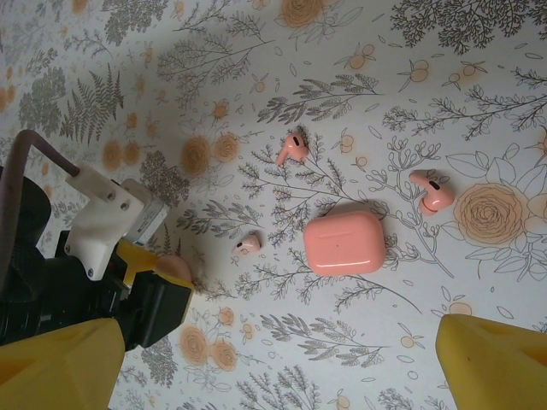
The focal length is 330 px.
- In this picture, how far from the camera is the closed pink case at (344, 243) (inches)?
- about 9.3 in
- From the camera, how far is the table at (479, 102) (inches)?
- about 8.3 in
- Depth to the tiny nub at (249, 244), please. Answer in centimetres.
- about 29.3 cm
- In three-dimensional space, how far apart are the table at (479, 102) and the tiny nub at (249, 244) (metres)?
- about 0.200 m
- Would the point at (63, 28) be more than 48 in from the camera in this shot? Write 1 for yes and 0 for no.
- 0
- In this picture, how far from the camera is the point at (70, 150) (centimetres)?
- about 47.3 cm
